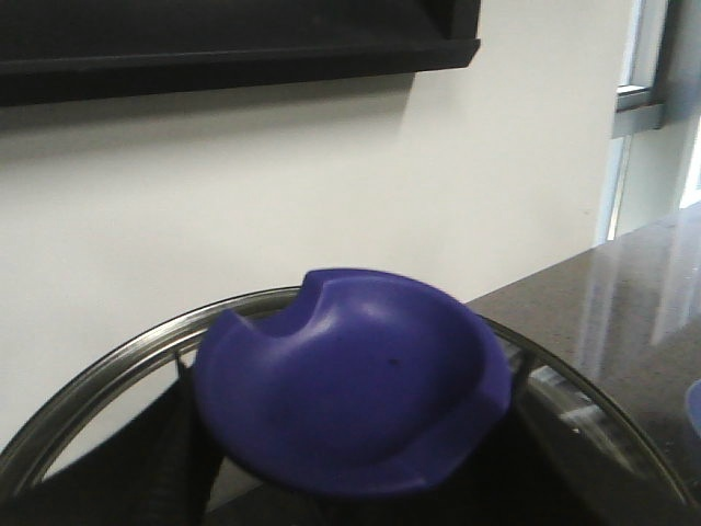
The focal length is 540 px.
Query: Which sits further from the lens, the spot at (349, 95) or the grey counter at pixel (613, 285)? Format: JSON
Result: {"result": "grey counter at pixel (613, 285)"}
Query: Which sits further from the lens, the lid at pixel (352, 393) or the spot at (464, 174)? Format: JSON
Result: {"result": "spot at (464, 174)"}
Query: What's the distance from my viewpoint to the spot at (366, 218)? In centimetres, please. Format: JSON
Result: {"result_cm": 53.8}
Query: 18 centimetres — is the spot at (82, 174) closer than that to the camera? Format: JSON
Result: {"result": false}
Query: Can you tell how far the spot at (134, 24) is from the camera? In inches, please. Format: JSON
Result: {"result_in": 12.5}
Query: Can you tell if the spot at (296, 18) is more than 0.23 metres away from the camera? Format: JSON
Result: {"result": true}
